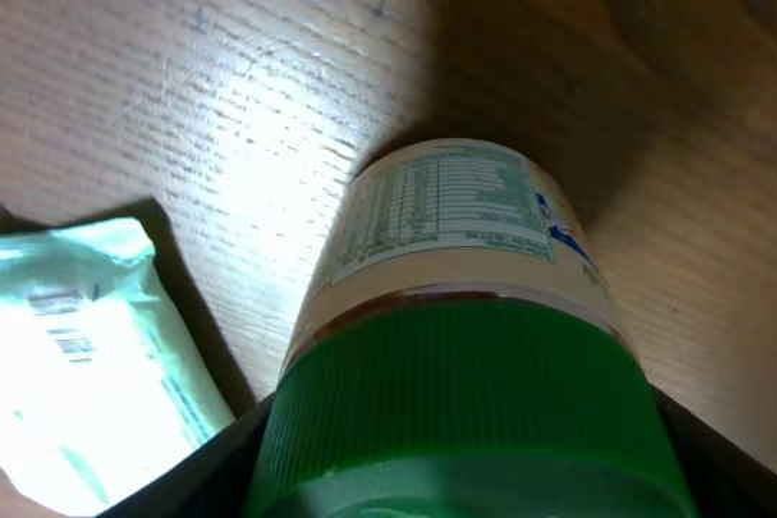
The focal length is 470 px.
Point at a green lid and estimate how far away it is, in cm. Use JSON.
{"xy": [465, 409], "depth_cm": 5.6}
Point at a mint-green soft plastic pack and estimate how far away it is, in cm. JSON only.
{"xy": [112, 405], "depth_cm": 14.4}
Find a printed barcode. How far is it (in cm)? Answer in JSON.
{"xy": [55, 308], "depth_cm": 12.4}
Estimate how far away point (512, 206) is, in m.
0.089
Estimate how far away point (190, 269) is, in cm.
13.8
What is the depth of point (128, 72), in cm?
10.5
